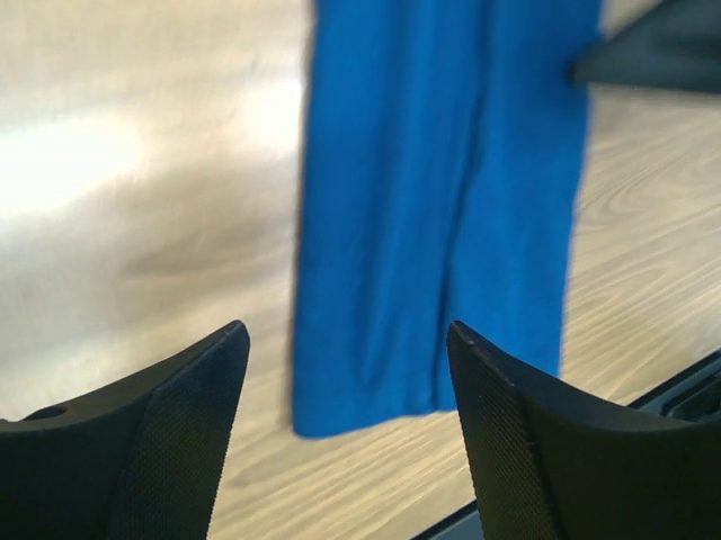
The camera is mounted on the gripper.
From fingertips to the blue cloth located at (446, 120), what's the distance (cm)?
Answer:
About 17.1 cm.
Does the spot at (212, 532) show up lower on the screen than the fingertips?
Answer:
Yes.
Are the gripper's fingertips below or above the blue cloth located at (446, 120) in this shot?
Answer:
Below.
